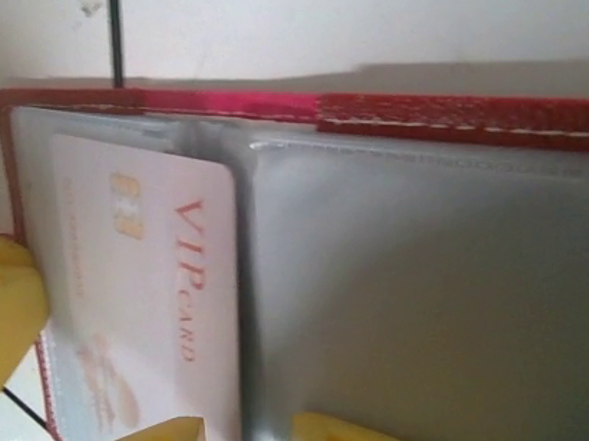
<question>Give me the depth of the surface at column 116, row 69. Roughly is fine.</question>
<answer>About 4 inches.</answer>
<question>Work out how far the surface at column 274, row 145 is from the camera's viewpoint. Roughly is fine.</question>
<answer>It's roughly 3 inches from the lens.</answer>
<question>How far from the camera would you say the surface at column 108, row 354 is? Roughly is fine.</question>
<answer>Its depth is about 5 inches.</answer>
<question>For this image, determine the depth of the surface at column 16, row 257. Roughly is fine.</question>
<answer>About 5 inches from the camera.</answer>
<question>Give the depth of the surface at column 364, row 261 relative to the camera. Roughly is fine.</question>
<answer>Estimated at 3 inches.</answer>
<question>The surface at column 123, row 394 — depth? Roughly is fine.</question>
<answer>Its depth is about 5 inches.</answer>
